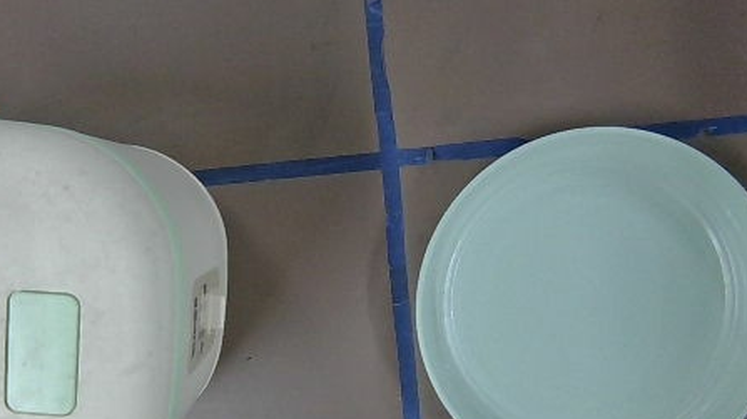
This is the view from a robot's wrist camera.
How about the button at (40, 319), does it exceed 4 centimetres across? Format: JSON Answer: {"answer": false}
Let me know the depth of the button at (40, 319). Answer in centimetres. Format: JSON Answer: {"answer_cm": 27.7}
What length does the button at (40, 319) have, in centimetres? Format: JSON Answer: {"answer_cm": 4.4}
